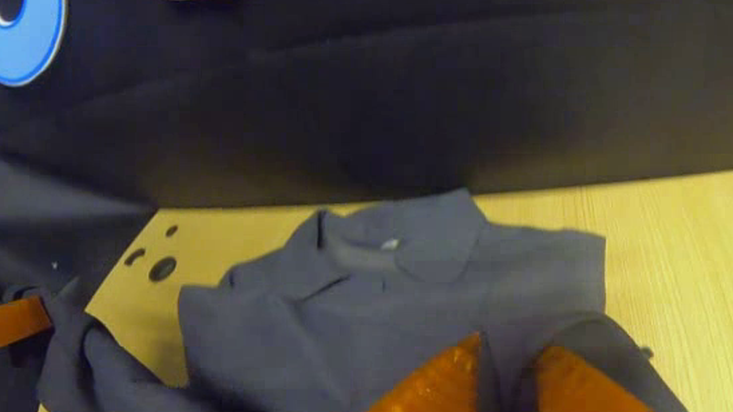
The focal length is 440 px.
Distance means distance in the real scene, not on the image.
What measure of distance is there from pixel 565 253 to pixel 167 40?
0.41 m

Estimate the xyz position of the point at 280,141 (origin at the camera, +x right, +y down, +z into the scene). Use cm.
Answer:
(-8.9, -7.0, 42.3)

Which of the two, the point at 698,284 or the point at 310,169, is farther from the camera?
the point at 310,169

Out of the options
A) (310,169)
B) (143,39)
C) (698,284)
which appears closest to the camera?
(698,284)

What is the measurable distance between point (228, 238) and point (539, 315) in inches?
17.04

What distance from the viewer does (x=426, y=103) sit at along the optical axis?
33.5 centimetres

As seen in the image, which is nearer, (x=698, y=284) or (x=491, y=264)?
(x=698, y=284)

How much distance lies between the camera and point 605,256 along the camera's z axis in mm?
329

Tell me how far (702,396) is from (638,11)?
318 mm

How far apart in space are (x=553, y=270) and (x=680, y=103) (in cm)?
19.9

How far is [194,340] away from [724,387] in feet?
1.37

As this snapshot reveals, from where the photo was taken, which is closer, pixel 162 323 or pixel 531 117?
pixel 531 117

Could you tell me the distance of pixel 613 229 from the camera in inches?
14.44

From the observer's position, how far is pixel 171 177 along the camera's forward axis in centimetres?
55.9

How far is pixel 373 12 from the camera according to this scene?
259mm

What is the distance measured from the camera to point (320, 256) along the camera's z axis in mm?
468

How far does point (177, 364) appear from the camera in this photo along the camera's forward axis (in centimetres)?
43.4

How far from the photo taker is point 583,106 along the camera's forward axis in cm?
30.1

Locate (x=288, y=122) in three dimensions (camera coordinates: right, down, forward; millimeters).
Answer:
(-76, -84, 390)

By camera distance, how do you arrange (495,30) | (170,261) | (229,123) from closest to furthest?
(495,30) → (229,123) → (170,261)

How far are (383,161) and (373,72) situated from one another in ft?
0.42

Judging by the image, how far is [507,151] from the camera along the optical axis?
376 millimetres

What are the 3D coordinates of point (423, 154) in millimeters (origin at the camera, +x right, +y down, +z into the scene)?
(54, -55, 403)
